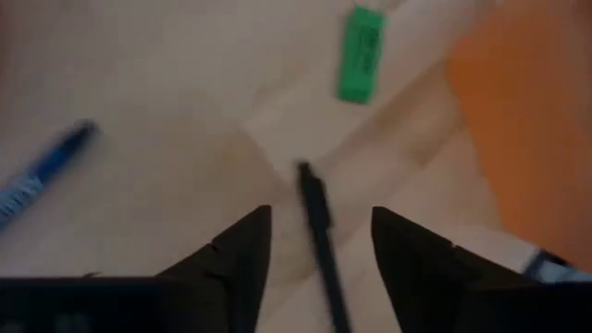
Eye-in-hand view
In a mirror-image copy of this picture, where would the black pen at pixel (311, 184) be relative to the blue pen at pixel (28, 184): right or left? left
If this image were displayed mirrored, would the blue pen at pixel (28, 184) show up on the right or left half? right
